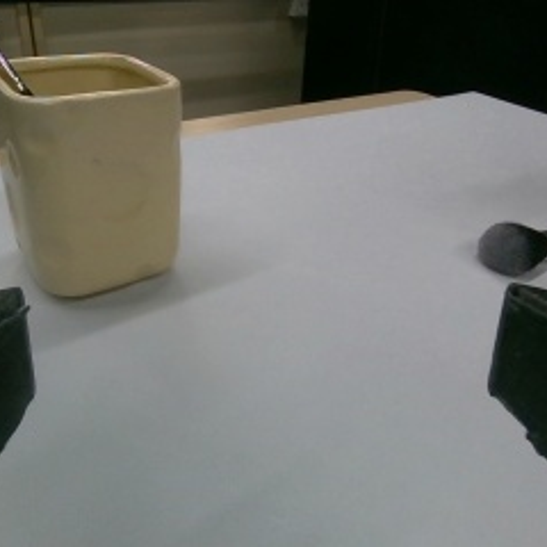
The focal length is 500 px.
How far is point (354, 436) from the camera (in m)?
0.204
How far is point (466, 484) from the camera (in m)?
0.188
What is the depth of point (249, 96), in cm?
183.7
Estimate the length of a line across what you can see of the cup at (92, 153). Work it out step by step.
Physical size ≈ 13.2 cm
Edge pixels: (78, 55), (111, 287)
Size in pixels = √((111 − 78)² + (287 − 55)²) = 234 px
